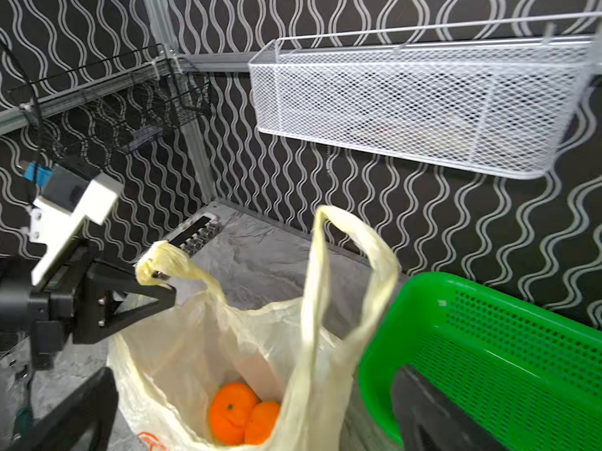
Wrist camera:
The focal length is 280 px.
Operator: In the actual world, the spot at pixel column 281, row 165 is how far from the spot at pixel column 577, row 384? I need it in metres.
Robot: Straight line: 0.616 metres.
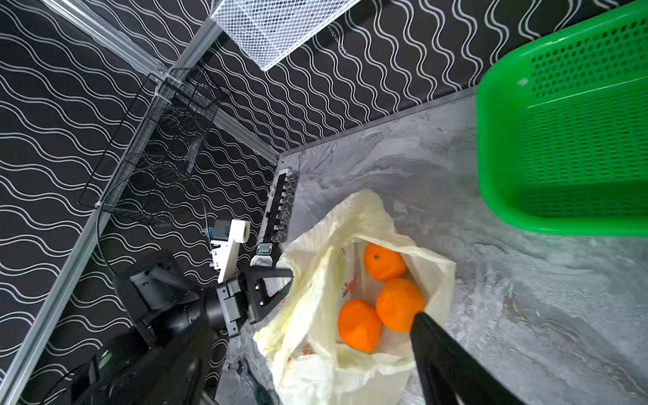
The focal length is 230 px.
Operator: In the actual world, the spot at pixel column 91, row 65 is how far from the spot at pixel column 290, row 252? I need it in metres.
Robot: Straight line: 0.634 metres.
